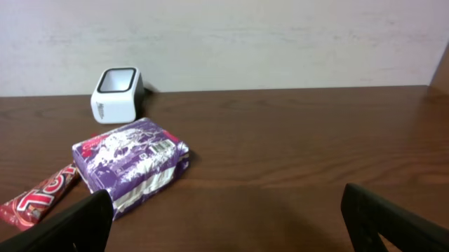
### Does the red-orange packet at column 24, row 210 sit sideways between the barcode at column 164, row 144 and the image's right edge?
no

### If this photo were flipped vertically, which side would the red-orange packet at column 24, row 210 be on, right or left?
left

### If pixel rows were numbered from the bottom of the photo upward, which of the red-orange packet at column 24, row 210 or the barcode would sit on a higher-numbered row?
the barcode

